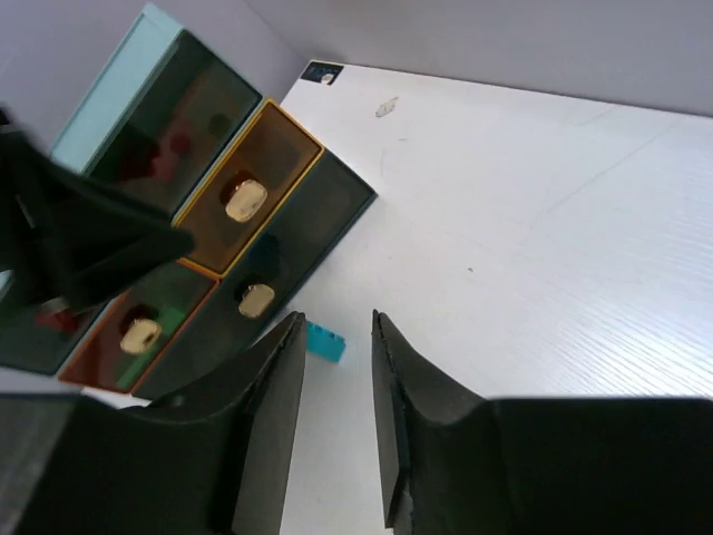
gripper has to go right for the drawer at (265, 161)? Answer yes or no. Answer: No
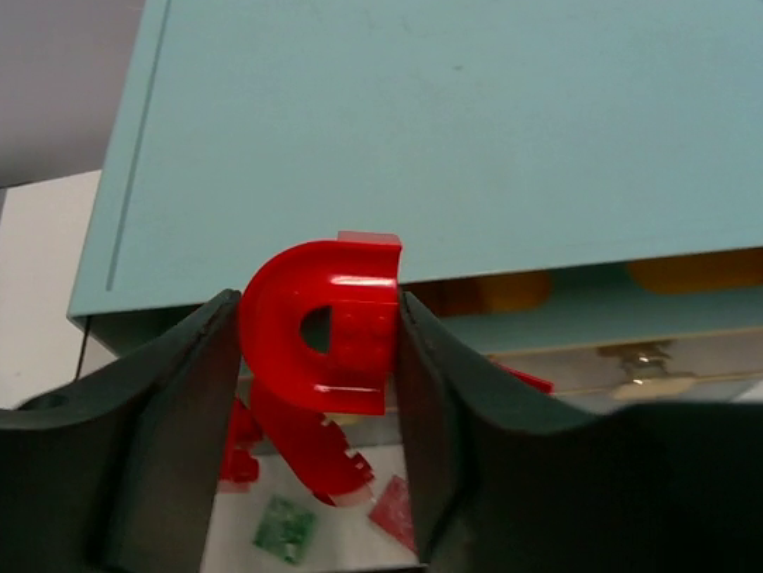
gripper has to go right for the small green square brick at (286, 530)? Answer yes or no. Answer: No
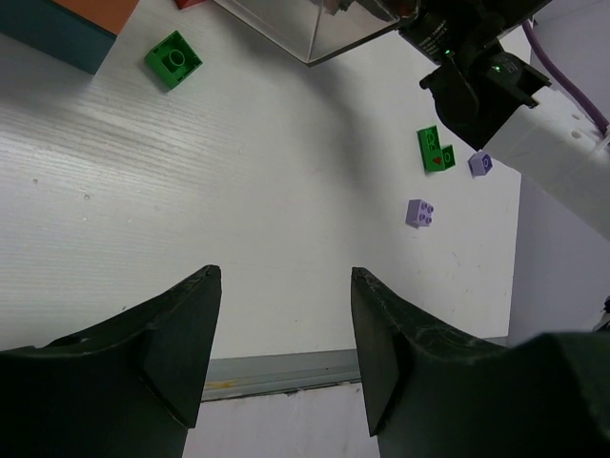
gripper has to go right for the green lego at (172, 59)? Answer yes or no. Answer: No
